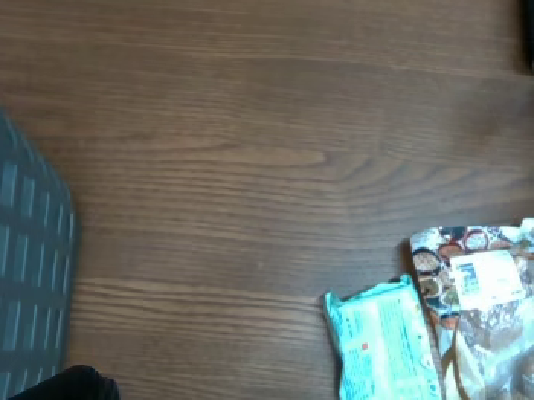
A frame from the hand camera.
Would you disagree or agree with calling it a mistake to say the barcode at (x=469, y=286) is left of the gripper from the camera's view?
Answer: Agree.
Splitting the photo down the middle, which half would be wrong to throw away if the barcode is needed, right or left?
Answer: Right.
